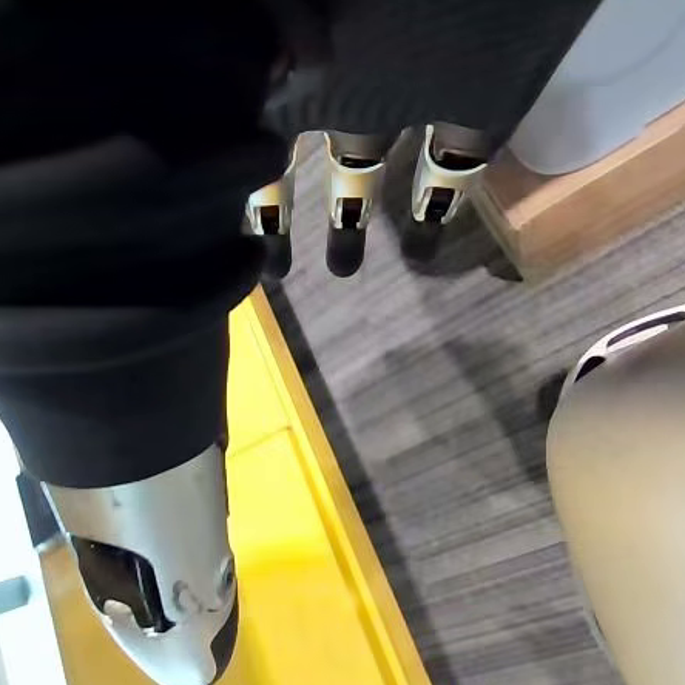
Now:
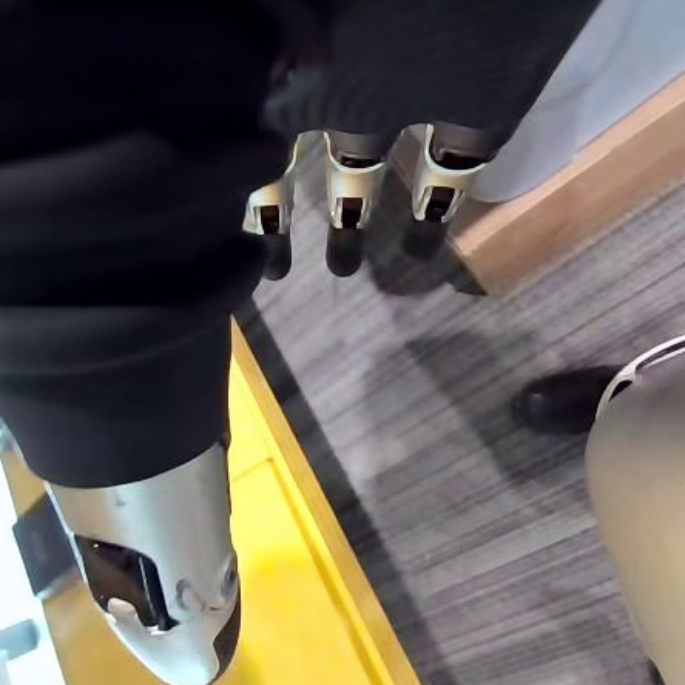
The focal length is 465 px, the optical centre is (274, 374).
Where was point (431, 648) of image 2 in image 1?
[429, 635]
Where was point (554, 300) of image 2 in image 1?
[593, 290]
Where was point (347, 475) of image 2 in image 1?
[360, 456]
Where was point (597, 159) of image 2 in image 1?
[663, 138]
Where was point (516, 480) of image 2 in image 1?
[533, 474]
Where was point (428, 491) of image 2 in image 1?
[441, 477]
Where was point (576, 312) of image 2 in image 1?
[615, 305]
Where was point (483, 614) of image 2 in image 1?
[487, 606]
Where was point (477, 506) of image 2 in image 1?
[491, 496]
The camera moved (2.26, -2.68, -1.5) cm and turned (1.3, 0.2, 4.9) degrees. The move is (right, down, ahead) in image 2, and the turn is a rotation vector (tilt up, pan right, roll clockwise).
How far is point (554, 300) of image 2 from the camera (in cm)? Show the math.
In image 1: (593, 290)
Lens distortion: small
With the camera's turn undone = (593, 290) rotated by (-1.3, -0.2, -4.9) degrees = (581, 274)
Disparity in x = 581 − 554 = 27 px
Pixels from centre = 581 − 274 = 307 px
Depth = (focal length × move right − pixels from centre × move ahead) ÷ disparity = (465 × 2.26 − 307 × (-1.5)) ÷ 27 = (1050.9 − (-460.5)) ÷ 27 = 1511.4 ÷ 27 = 56.0 cm
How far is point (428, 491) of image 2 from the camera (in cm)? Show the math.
In image 1: (441, 477)
Lens distortion: small
With the camera's turn undone = (441, 477) rotated by (-1.3, -0.2, -4.9) degrees = (449, 473)
Disparity in x = 449 − 428 = 21 px
Pixels from centre = 449 − 274 = 175 px
Depth = (focal length × move right − pixels from centre × move ahead) ÷ disparity = (465 × 2.26 − 175 × (-1.5)) ÷ 21 = (1050.9 − (-262.5)) ÷ 21 = 1313.4 ÷ 21 = 62.5 cm
